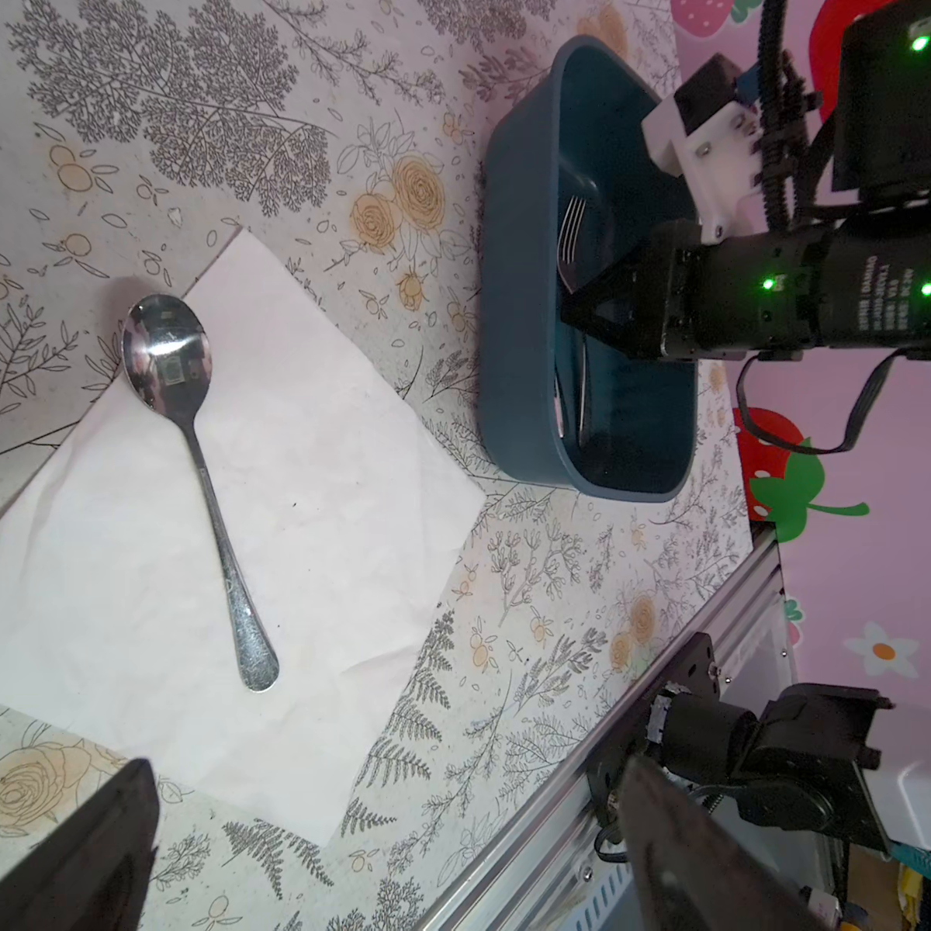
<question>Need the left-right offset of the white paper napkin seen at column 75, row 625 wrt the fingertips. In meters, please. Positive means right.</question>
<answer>-0.115</answer>
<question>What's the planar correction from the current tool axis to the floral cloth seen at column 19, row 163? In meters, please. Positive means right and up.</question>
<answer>(-0.133, 0.102)</answer>
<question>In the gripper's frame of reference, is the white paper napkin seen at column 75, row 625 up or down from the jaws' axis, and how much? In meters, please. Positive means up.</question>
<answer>-0.041</answer>
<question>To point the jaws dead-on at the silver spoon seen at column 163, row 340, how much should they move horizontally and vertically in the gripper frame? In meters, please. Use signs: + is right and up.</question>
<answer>(-0.085, 0.046)</answer>
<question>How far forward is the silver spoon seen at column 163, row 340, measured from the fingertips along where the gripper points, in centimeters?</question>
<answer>14.2</answer>
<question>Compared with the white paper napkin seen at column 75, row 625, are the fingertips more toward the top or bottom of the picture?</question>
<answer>bottom</answer>
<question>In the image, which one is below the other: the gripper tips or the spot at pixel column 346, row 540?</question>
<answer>the gripper tips</answer>
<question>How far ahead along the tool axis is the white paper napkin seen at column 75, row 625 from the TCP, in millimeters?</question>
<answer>91</answer>
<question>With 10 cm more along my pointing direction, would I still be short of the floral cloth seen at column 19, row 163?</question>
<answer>yes</answer>
